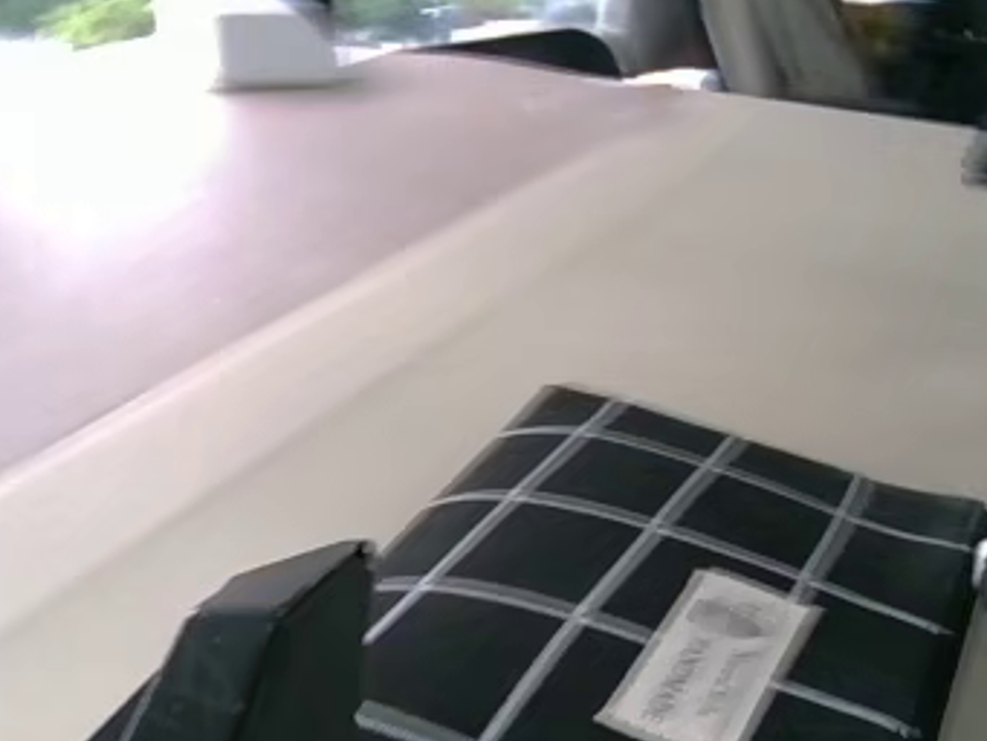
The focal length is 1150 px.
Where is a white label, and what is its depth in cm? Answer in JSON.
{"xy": [696, 690], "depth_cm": 22.9}
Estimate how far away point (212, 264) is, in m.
0.44
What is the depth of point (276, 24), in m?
0.70
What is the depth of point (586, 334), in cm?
40.0
